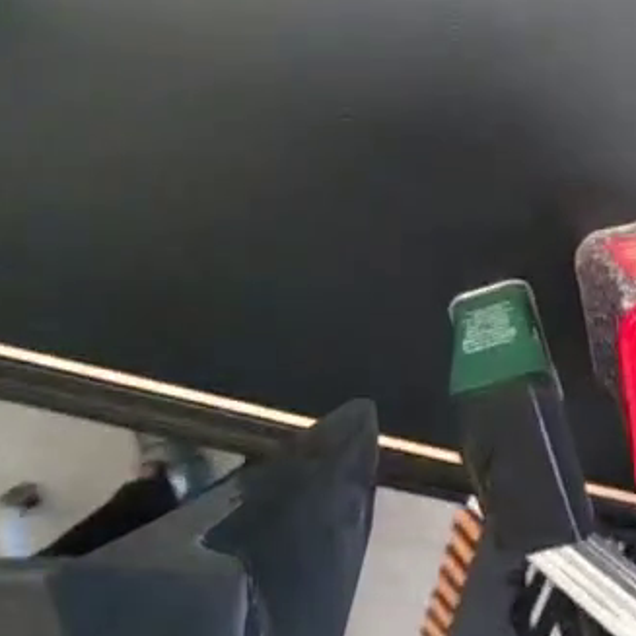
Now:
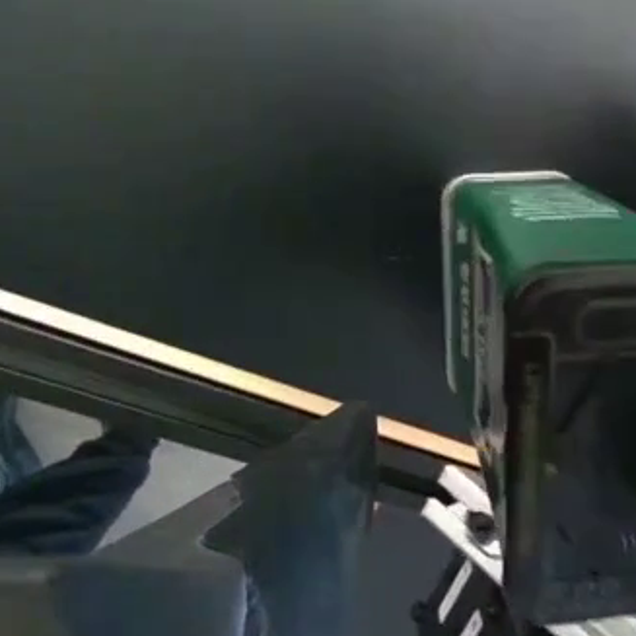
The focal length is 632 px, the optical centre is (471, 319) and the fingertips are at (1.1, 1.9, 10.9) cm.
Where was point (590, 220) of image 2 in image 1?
[494, 348]
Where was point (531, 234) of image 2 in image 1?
[463, 364]
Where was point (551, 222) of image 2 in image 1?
[475, 353]
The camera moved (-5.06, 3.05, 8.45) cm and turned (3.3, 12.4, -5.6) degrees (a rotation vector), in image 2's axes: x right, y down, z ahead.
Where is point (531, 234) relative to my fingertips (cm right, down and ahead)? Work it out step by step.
Same point in image 1: (463, 364)
Lens distortion: small
Corrected for the turn = (463, 364) rotated by (-3.3, -12.4, 5.6) degrees = (317, 395)
Parallax in x = 317 - 531 = -214 px
Pixels from centre = 317 - 471 = -154 px
Depth = (focal length · move right - pixels from centre · move ahead) / parallax = (632 · (-5.06) - (-154) · 8.45) / (-214) = (-3197.92 - (-1301.3)) / (-214) = -1896.62 / (-214) = 8.9 cm
Right of the camera = (x - centre x) · depth / focal length = (531 - 471) · 8.9 / 632 = 0.8 cm
Down from the camera = (y - centre y) · depth / focal length = (234 - 319) · 8.9 / 632 = -1.2 cm
Offset = (right, down, depth) - fingertips = (0.8, -1.2, 8.9) - (1.1, 1.9, 10.9) = (-0.3, -3.1, -2.0) cm
Is that point where the fingertips would close? no
